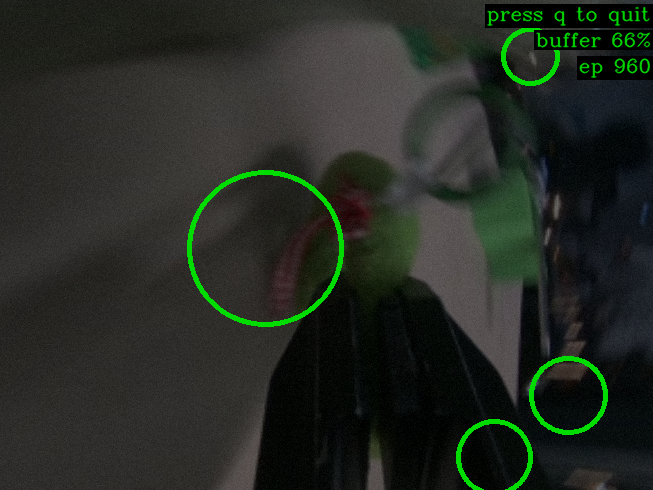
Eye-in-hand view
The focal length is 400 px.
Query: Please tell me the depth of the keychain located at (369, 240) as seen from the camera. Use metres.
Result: Approximately 0.082 metres
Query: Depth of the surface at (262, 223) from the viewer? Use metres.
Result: Approximately 0.109 metres
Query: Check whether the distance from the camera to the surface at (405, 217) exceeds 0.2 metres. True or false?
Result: False
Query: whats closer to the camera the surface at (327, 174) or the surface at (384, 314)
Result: The surface at (384, 314)
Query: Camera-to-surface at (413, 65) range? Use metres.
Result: Approximately 0.275 metres
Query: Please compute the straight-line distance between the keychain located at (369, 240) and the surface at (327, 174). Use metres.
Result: Approximately 0.026 metres
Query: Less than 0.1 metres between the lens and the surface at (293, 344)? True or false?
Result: True
